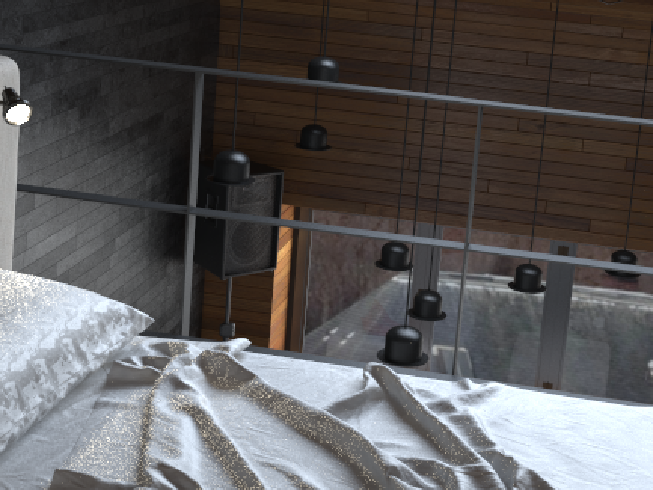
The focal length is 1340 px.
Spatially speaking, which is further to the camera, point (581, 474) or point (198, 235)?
point (198, 235)

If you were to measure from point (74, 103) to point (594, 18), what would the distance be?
3.39 metres

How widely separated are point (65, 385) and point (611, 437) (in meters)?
1.00

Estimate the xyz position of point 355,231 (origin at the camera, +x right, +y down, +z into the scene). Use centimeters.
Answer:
(10, -5, 441)

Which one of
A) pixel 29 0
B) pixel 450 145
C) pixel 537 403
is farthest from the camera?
pixel 450 145

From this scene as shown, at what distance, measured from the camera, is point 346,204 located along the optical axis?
362 inches

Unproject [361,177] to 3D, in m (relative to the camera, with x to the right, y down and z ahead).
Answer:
(0.24, -0.46, 9.12)

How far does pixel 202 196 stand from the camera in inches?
349

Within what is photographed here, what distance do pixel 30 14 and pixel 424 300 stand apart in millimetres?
2435

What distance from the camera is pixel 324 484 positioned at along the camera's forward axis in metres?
2.24

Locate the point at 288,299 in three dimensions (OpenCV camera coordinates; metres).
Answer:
(-0.27, 0.39, 9.98)

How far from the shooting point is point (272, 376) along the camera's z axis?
2664 millimetres

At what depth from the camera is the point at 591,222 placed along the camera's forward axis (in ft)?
29.0

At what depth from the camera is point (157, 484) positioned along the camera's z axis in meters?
2.14

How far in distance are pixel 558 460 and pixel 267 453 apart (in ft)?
1.67

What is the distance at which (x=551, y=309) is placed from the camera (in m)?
9.53

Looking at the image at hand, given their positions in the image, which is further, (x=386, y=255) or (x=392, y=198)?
(x=392, y=198)

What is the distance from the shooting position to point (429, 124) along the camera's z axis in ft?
29.2

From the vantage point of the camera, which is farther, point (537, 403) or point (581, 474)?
point (537, 403)

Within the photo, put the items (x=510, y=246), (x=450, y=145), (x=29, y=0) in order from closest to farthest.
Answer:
(x=29, y=0) < (x=450, y=145) < (x=510, y=246)

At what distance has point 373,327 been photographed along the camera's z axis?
990cm

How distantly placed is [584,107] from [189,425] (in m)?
6.64

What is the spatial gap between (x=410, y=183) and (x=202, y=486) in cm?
698
